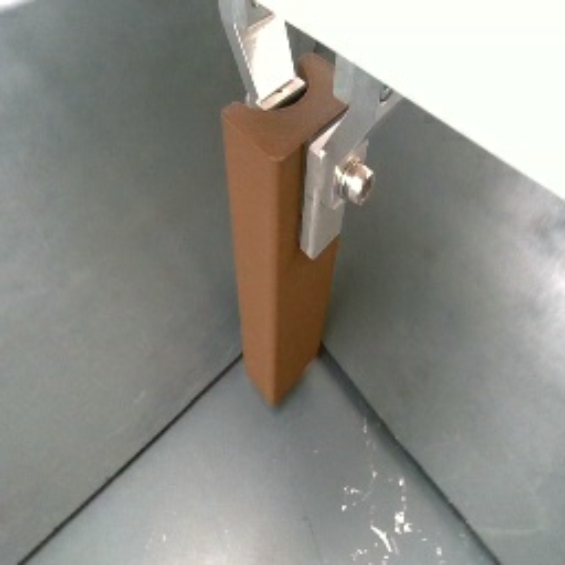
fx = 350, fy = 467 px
[request] Work out how far point (263, 140) is from the camera's viewpoint.
[reply] Its depth is about 11.9 cm.
[request] Work out how far point (429, 327) is from the camera's viewpoint.
[reply] Its depth is about 22.2 cm.
[request] Work out how far point (276, 177) is from the camera's viewpoint.
[reply] Its depth is about 11.9 cm.
[request] Work out how far point (235, 407) is from the camera's viewpoint.
[reply] Its depth is about 25.2 cm.
[request] Work out how far point (252, 272) is from the camera's viewpoint.
[reply] Its depth is about 16.5 cm.
